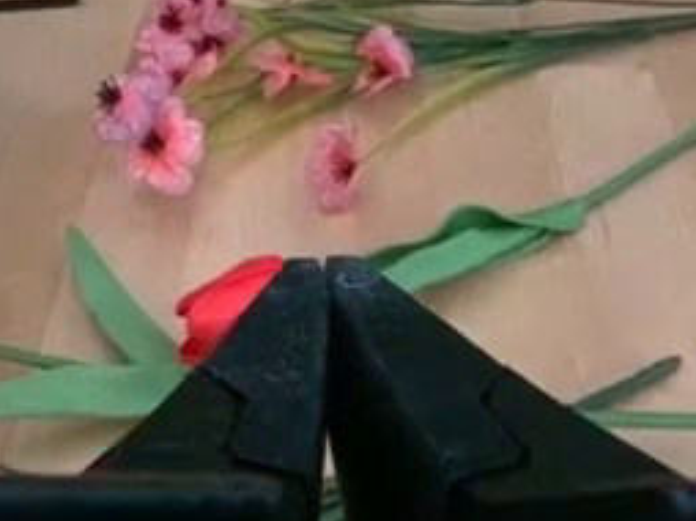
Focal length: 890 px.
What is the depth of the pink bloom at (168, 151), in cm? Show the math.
Actual size ≈ 3.1 cm
Opposite edges: (151, 187), (188, 113)
Size in pixels = √((188 − 151)² + (187 − 113)²) = 83 px
Distance from the camera = focal length × actual size ÷ size in pixels = 890 × 3.1 ÷ 83 = 33.2 cm
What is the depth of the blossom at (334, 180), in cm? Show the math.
Actual size ≈ 3.4 cm
Opposite edges: (334, 124), (334, 212)
Size in pixels = 212 − 124 = 88 px
Distance from the camera = focal length × actual size ÷ size in pixels = 890 × 3.4 ÷ 88 = 34.4 cm
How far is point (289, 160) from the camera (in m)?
0.37
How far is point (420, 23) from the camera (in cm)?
41.8
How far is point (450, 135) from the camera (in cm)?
36.1
